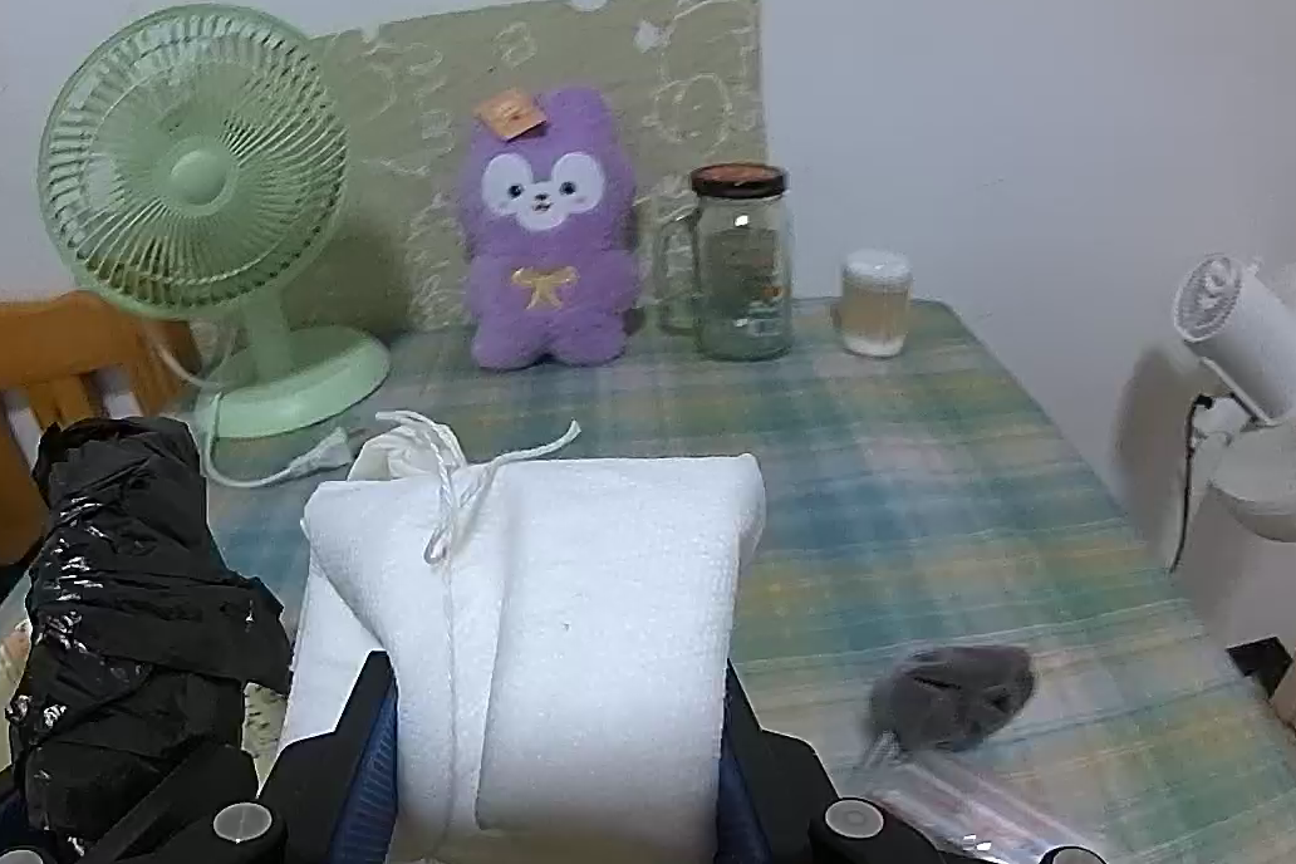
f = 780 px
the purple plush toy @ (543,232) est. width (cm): 13.1
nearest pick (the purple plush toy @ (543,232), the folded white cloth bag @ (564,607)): folded white cloth bag
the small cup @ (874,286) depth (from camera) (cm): 52.8
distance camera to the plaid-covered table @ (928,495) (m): 0.405
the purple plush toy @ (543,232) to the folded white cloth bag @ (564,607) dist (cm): 49.0
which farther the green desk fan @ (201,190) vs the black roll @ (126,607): green desk fan
